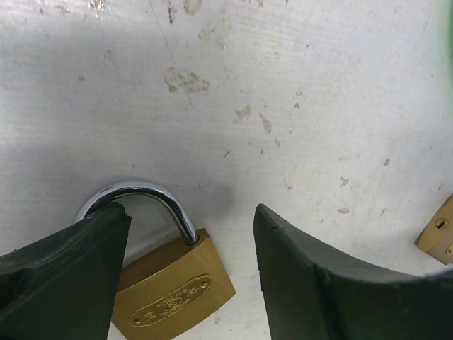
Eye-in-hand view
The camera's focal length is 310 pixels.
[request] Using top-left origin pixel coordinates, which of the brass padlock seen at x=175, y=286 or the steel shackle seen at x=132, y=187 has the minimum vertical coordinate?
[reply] The steel shackle
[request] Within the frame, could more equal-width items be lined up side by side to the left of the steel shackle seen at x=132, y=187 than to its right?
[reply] No
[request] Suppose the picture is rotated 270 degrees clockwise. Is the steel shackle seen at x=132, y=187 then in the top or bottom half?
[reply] Bottom
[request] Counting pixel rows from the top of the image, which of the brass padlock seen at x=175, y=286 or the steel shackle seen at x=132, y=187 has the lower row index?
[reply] The steel shackle
